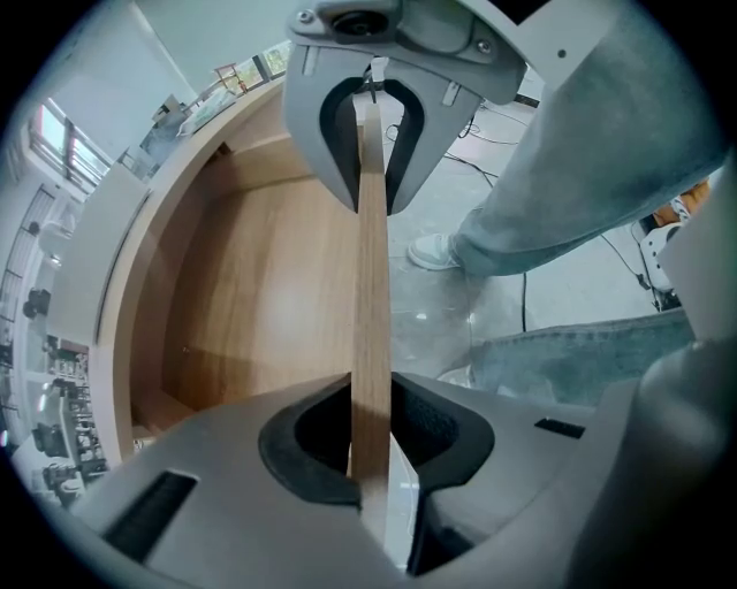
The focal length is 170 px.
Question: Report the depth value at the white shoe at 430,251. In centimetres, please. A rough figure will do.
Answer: The depth is 48 cm.

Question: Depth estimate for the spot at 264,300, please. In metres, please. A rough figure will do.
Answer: Close to 0.15 m.

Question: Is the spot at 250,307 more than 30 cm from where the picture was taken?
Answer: No

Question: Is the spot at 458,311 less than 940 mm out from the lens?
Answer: Yes

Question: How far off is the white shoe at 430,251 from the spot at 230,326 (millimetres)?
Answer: About 484 mm, straight-line.

